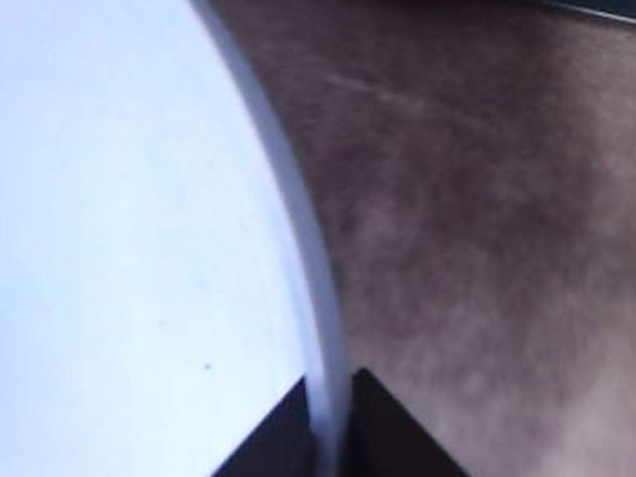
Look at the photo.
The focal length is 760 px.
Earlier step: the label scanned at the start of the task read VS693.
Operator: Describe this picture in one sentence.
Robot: A large, pale, round-edged object fills the left side of a blurry close-up, above a mottled brownish-grey surface, with dark pointed gripper tips at the bottom.
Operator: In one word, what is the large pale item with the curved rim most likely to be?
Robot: Plate
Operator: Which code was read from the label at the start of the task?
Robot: The label read VS693.
Operator: Which one's nearer, the spot at (x=576, y=163) or the plate seen at (x=37, y=232)? Reply in plain English.
Robot: The closer one is the spot at (x=576, y=163).
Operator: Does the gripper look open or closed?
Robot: The gripper looks closed, or nearly so, with its tips on either side of a thin rim.
Operator: what is distance between the spot at (x=12, y=76) and the plate seen at (x=37, y=232)
Measure in cm. Reply in plain English.
Robot: Just about 3.5cm.
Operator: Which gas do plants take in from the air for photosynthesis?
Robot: Plants take in carbon dioxide for photosynthesis.
